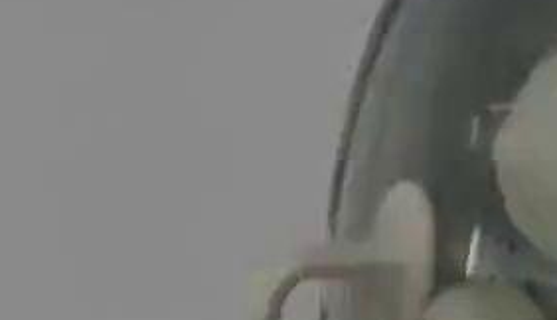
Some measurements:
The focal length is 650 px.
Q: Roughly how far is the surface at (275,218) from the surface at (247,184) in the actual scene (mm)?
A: Approximately 35 mm.
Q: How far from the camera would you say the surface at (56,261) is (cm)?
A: That's 46.8 cm.
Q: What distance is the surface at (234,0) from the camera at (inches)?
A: Roughly 18.9 in.
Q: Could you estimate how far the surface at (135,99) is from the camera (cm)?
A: Estimated at 47.1 cm.
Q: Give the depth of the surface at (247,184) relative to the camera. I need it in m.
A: Close to 0.500 m.
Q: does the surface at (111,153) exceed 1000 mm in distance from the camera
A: no
